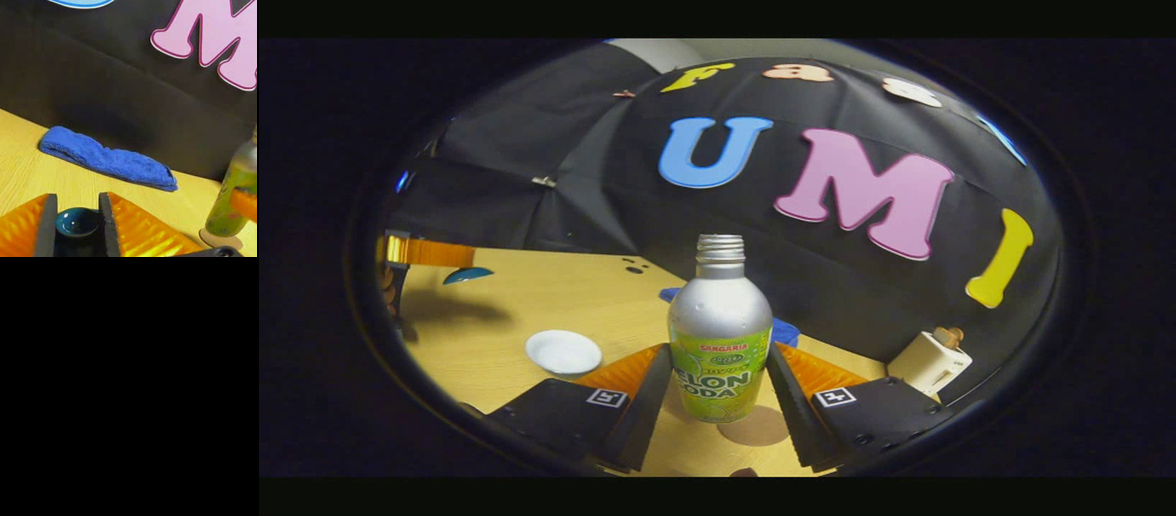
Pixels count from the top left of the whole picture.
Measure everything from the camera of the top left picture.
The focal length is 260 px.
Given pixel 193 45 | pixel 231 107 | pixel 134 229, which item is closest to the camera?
pixel 134 229

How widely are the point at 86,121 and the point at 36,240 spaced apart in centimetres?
58.1

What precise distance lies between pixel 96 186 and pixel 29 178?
0.13 metres

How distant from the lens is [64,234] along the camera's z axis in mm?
113

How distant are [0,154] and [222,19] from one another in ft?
2.09

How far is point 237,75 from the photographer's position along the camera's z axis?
25.71 inches

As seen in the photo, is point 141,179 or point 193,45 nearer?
point 141,179

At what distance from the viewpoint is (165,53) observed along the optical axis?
61.1cm

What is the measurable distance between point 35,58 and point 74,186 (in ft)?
1.20

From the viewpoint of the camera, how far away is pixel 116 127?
2.226 ft

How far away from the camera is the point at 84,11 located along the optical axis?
1.789 ft

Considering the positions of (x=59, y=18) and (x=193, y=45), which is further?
(x=193, y=45)

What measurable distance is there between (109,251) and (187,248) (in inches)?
1.17

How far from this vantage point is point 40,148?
0.52 meters

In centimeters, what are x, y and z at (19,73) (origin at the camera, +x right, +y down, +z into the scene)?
(-27.4, -15.1, 59.3)

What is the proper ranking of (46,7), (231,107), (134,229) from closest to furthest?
(134,229) < (46,7) < (231,107)

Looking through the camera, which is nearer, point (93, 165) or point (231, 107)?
point (93, 165)

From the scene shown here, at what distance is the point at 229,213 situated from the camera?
0.988 ft

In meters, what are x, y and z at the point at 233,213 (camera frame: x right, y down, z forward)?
(0.136, 0.128, 0.298)

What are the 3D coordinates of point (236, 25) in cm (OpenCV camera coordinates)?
(30.6, -29.4, 60.8)

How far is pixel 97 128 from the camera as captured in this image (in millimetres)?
674

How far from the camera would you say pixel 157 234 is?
0.345 feet

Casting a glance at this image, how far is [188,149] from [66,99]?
0.38 m
